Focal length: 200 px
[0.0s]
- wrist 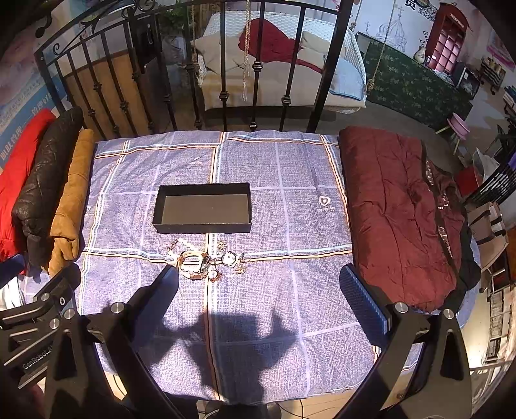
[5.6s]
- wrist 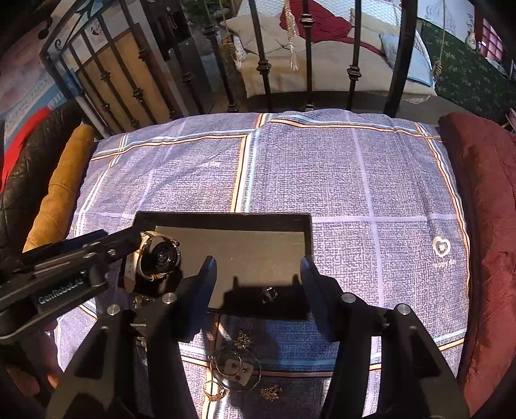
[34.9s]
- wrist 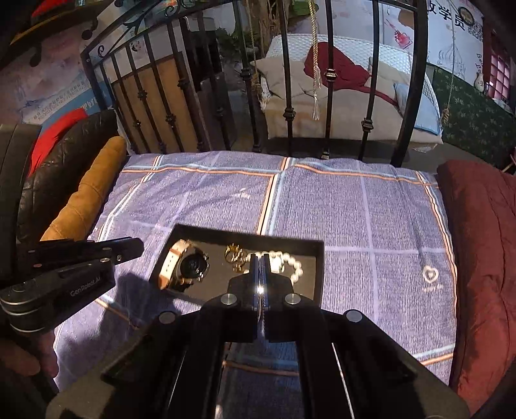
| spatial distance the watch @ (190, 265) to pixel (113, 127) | 509 millimetres |
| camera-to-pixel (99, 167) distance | 366 millimetres |
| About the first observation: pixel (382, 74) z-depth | 1395 millimetres |
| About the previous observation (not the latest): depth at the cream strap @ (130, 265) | 161 millimetres |
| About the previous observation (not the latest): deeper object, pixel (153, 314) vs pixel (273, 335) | pixel (273, 335) |
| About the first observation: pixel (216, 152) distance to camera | 487 millimetres |
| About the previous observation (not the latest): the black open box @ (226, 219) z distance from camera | 198 millimetres |
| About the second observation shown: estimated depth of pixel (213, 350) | 161 millimetres |
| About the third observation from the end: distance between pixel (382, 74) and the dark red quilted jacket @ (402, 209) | 1989 millimetres |
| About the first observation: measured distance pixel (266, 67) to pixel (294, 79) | 225 millimetres |
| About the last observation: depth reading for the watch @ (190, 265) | 252 millimetres |
